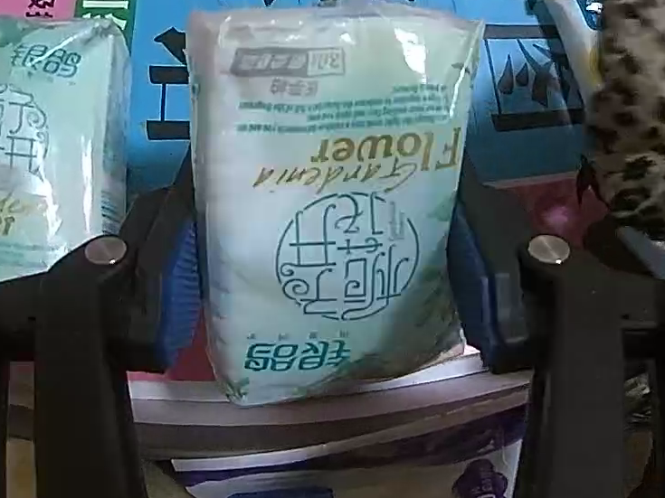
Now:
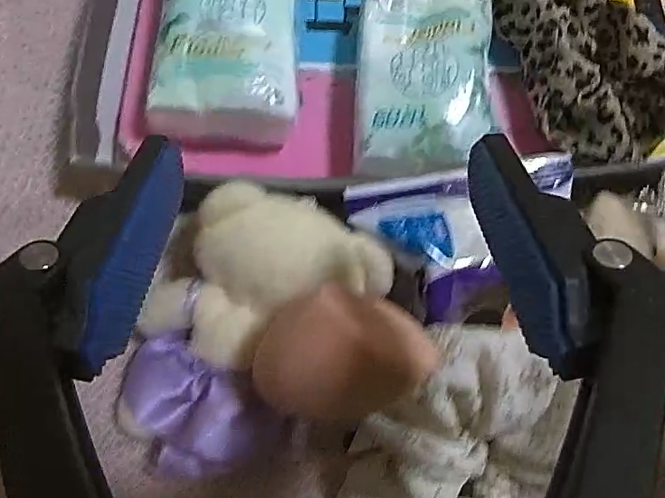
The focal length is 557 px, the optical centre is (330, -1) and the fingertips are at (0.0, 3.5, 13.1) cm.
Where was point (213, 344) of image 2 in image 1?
out of view
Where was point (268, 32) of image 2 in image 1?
[51, 182]
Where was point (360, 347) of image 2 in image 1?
out of view
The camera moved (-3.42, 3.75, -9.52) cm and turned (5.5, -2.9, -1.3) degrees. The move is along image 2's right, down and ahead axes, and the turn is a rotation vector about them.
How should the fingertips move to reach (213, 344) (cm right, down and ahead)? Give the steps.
Match in image 1: out of view, so can't triangulate
Estimated depth ≈ 14.3 cm
Right of the camera ≈ -3.6 cm
Down from the camera ≈ 10.5 cm
From the fingertips = (right, down, depth) - fingertips = (-3.6, 10.5, 14.3) - (0.0, 3.5, 13.1) = (-3.6, 7.0, 1.2) cm
If I closed now, would that point be between the fingertips? no
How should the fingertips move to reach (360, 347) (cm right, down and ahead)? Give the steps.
Match in image 1: out of view, so can't triangulate
Estimated depth ≈ 11.5 cm
Right of the camera ≈ 0.7 cm
Down from the camera ≈ 8.4 cm
From the fingertips = (right, down, depth) - fingertips = (0.7, 8.4, 11.5) - (0.0, 3.5, 13.1) = (0.7, 4.9, -1.6) cm
If I closed now, would that point be between the fingertips? no
